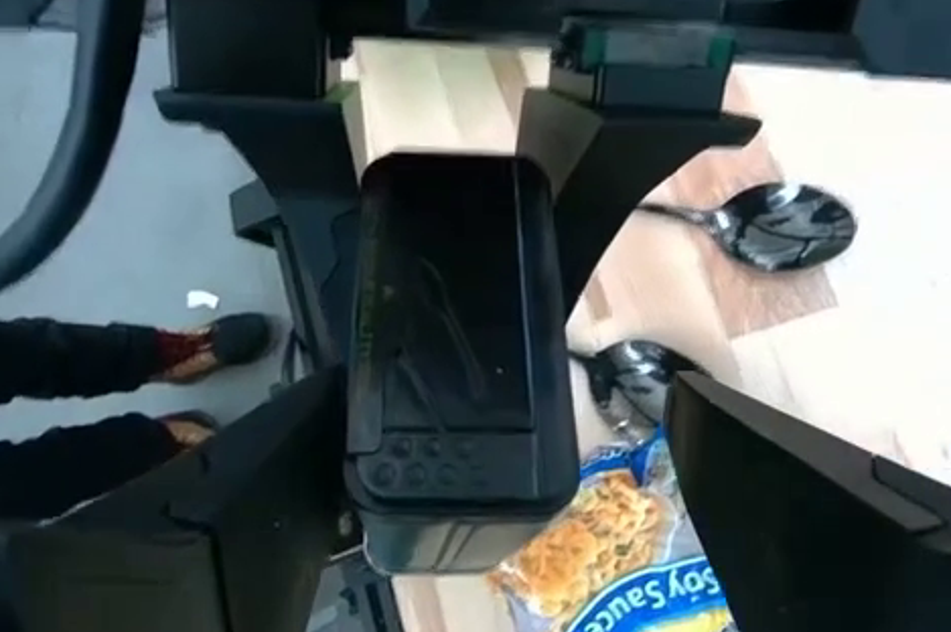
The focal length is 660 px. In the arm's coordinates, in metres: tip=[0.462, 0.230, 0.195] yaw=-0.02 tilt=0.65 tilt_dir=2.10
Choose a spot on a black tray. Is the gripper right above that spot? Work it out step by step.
Black tray: pixel (455, 341)
Spot straight below the gripper: (514, 397)
Error right in the picture ≈ -0.002 m
Error up in the picture ≈ 0.007 m
Picture right, in the arm's axes = (cos(yaw), sin(yaw)) = (cos(-0.02), sin(-0.02)) = (1.000, -0.020)
Picture up, in the arm's axes = (-sin(yaw), cos(yaw)) = (0.020, 1.000)
Move = error right × picture right + error up × picture up = -0.002 × (1.000, -0.020) + 0.007 × (0.020, 1.000) = (-0.002, 0.007) m
New position = tip + move = (0.462, 0.230) + (-0.002, 0.007) = (0.460, 0.237) m
Distance to move = √((-0.002)² + 0.007²) = 0.007 m
Lined up (within 0.02 m)? 0.007 < 0.02, so yes
